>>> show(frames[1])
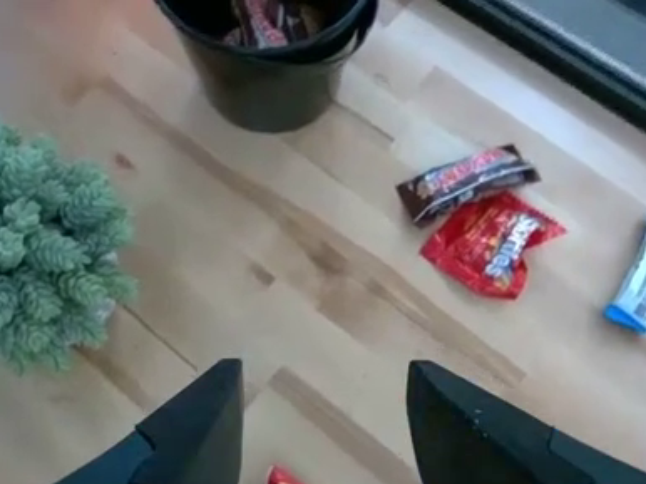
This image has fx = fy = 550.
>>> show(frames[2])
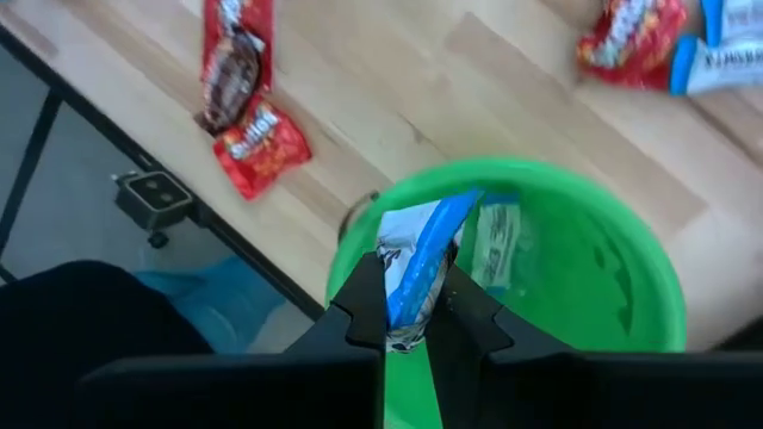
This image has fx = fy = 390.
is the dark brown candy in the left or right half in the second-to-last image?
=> Right
